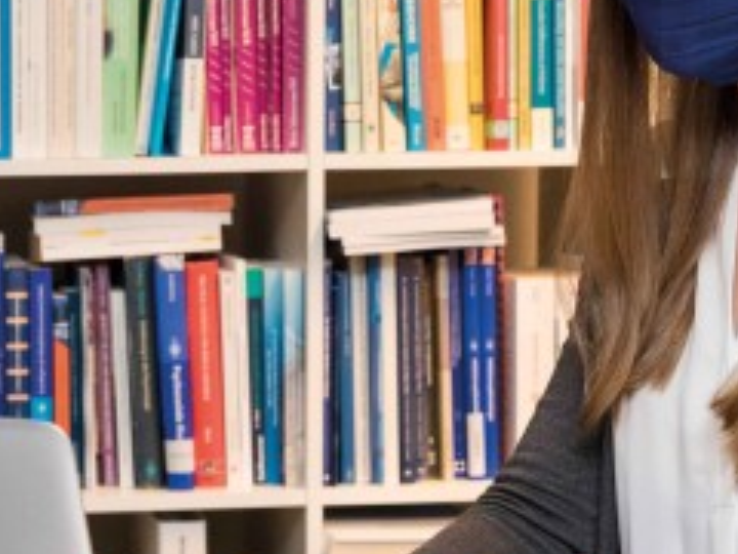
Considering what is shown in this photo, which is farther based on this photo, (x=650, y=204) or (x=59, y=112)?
(x=59, y=112)

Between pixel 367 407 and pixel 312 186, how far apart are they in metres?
0.33

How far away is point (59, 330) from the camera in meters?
2.74

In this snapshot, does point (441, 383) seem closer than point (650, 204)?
No

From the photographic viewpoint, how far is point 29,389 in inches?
107

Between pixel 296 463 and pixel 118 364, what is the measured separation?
29cm

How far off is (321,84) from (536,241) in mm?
550

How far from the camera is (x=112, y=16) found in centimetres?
271

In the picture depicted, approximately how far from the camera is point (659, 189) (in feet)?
5.30

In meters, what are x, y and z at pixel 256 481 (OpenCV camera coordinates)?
(-0.16, 0.29, 2.82)

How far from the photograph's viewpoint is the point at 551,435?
1620mm

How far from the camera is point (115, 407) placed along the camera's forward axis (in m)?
2.76

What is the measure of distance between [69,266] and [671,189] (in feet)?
4.66

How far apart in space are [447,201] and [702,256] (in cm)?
124

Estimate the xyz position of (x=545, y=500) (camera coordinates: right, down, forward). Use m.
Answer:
(0.14, 0.18, 1.61)

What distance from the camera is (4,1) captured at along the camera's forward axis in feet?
8.73

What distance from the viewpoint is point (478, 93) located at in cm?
283

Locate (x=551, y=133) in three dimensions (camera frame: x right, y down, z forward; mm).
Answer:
(256, -202, 2853)

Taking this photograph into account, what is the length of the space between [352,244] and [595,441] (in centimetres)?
117

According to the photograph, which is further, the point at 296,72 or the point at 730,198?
the point at 296,72

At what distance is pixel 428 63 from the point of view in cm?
280
